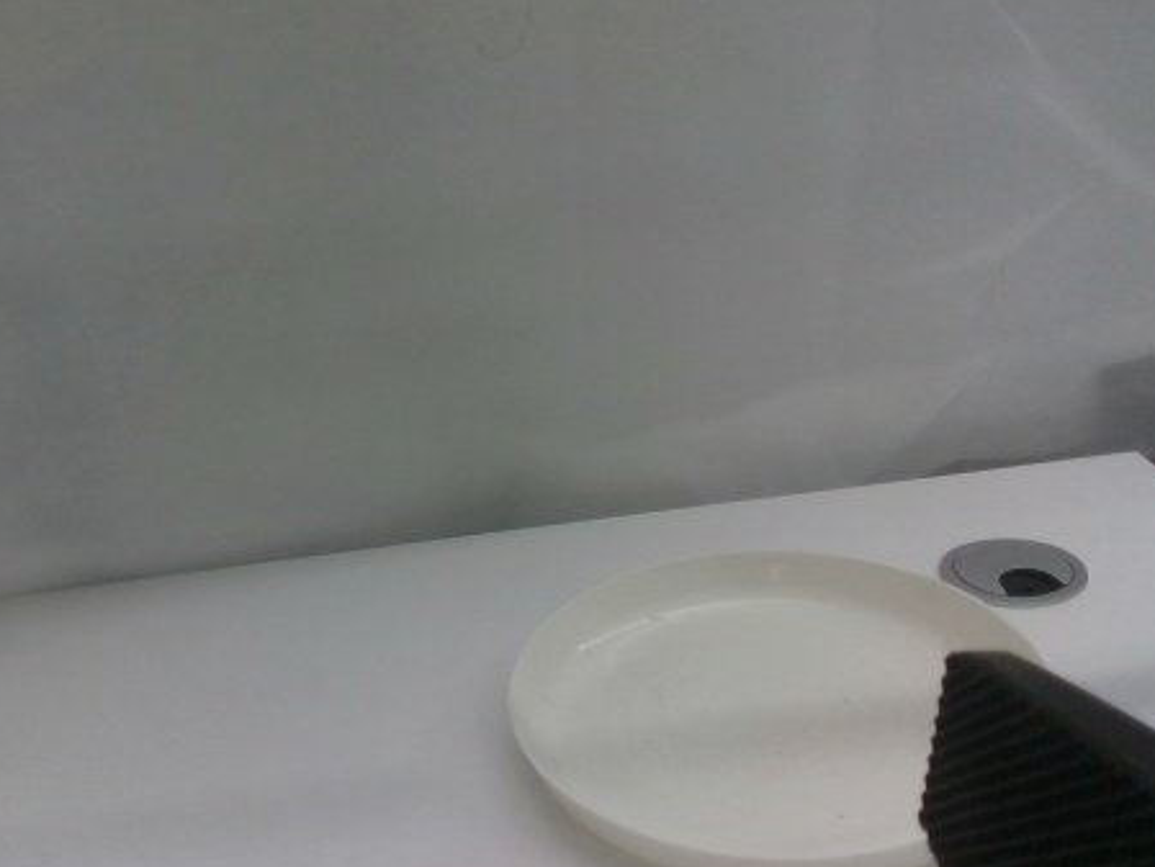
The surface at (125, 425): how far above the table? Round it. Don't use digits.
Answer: nine centimetres
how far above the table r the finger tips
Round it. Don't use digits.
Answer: twenty centimetres
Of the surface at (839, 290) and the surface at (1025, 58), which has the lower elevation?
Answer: the surface at (839, 290)
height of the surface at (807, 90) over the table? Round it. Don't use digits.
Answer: twenty centimetres
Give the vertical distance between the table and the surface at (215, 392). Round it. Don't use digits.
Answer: ten centimetres
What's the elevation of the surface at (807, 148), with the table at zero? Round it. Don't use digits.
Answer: seventeen centimetres
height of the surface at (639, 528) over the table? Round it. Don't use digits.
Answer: zero centimetres
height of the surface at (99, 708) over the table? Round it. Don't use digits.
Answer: zero centimetres
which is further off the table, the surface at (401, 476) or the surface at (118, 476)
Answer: the surface at (118, 476)
